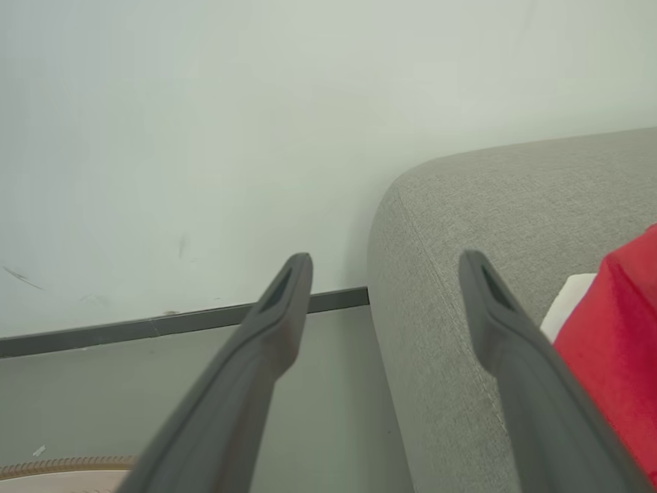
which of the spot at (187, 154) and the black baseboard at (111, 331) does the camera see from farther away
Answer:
the black baseboard at (111, 331)
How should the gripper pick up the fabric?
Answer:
Pinch a loose fold and lift gently.
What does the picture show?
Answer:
A gripper's two fingers reach over a piece of upholstered furniture with some fabric on it, beside a pale wall and a smooth floor.
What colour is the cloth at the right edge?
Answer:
The cloth is bright red.
